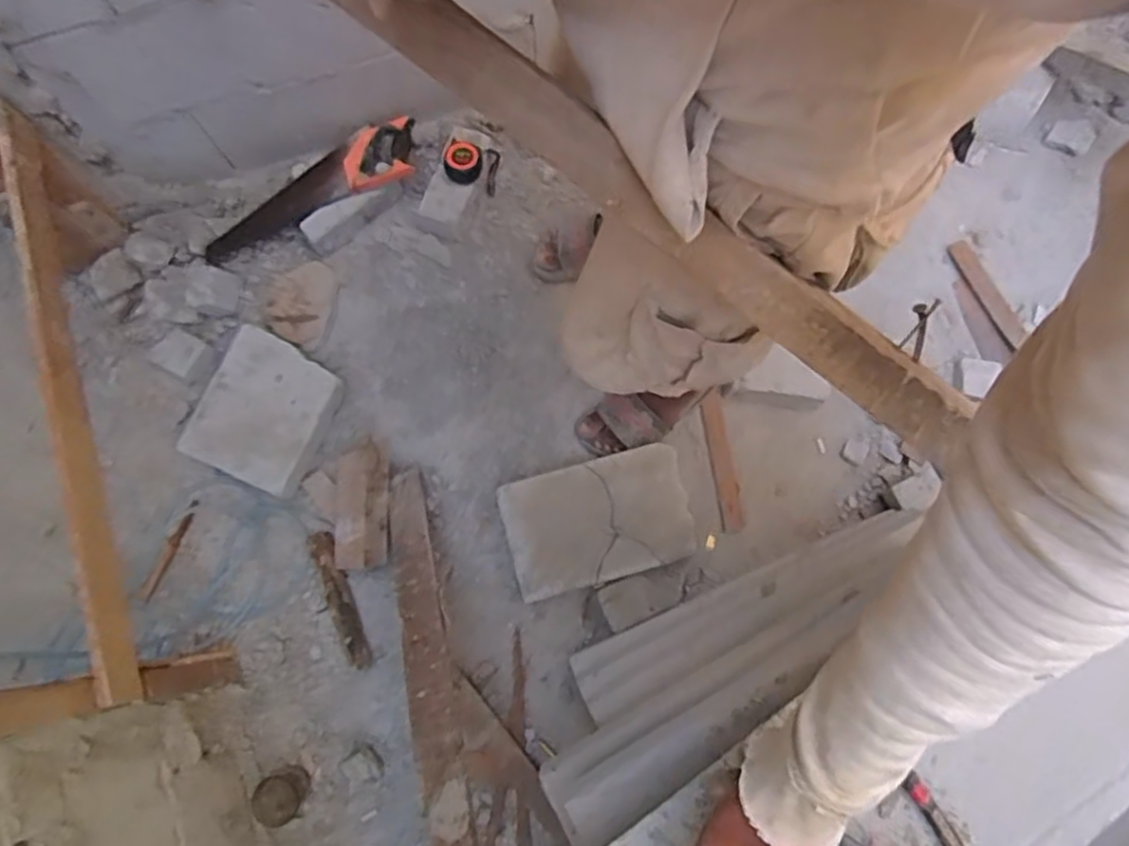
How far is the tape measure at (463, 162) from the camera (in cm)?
136.3
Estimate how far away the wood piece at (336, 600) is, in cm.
125.4
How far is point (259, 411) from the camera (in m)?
1.243
